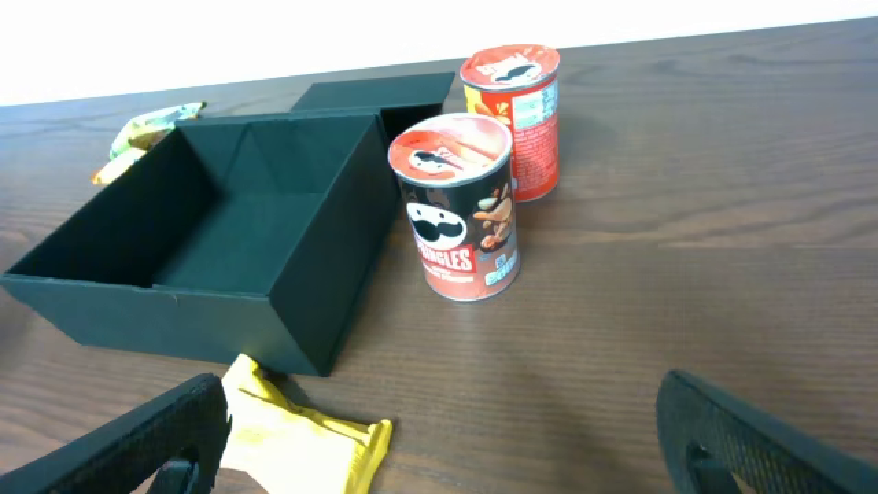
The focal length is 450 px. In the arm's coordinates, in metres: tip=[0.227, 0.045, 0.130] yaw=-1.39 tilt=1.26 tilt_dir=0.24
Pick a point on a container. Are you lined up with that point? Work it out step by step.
Container: pixel (449, 153)
Spot straight below the gripper: below the picture
Error right in the picture ≈ -0.001 m
Error up in the picture ≈ 0.173 m
Picture right, in the arm's axes = (cos(yaw), sin(yaw)) = (cos(-1.39), sin(-1.39)) = (0.180, -0.984)
Picture up, in the arm's axes = (-sin(yaw), cos(yaw)) = (0.984, 0.180)
Move = error right · picture right + error up · picture up = -0.001 · (0.180, -0.984) + 0.173 · (0.984, 0.180) = (0.170, 0.032) m
New position = tip + move = (0.227, 0.045) + (0.170, 0.032) = (0.397, 0.077) m
Distance to move = √(0.170² + 0.032²) = 0.173 m
Lined up (within 0.02 m)? 0.173 ≥ 0.02, so no
